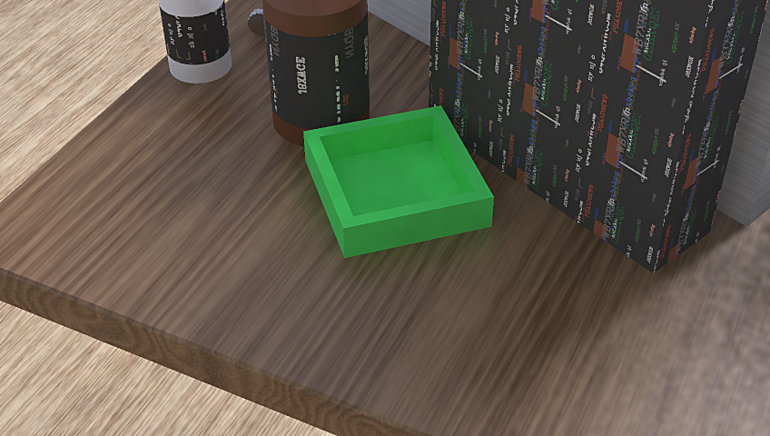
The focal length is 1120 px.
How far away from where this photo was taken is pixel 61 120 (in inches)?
89.09

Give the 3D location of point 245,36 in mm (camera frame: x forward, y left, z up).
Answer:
(801, 100, 129)

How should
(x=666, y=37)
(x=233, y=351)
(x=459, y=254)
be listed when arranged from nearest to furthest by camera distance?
1. (x=666, y=37)
2. (x=233, y=351)
3. (x=459, y=254)

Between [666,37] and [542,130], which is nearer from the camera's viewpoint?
[666,37]

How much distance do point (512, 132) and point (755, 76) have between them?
14.0 cm

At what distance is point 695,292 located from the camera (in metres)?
0.610

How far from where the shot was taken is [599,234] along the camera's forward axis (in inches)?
25.21

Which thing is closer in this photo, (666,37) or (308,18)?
(666,37)

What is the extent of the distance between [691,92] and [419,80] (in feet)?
0.839

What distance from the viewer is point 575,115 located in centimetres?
61.1

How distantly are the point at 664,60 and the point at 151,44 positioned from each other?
205.6 cm

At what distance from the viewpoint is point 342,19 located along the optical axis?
64.9 cm

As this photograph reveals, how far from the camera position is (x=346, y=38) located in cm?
65.9

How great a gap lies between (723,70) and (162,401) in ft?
4.367

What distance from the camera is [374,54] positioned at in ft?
2.569

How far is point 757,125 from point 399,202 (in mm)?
205

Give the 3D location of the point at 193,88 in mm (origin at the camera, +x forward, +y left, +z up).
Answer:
(754, 129, 87)

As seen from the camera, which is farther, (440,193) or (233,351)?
(440,193)

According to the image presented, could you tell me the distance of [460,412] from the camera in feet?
1.803

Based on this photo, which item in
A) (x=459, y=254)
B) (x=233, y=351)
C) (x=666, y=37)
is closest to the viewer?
(x=666, y=37)

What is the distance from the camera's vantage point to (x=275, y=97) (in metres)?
0.697

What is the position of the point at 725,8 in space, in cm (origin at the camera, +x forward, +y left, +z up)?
(51.6, -15.7, 9.6)

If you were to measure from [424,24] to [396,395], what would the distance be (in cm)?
31.9
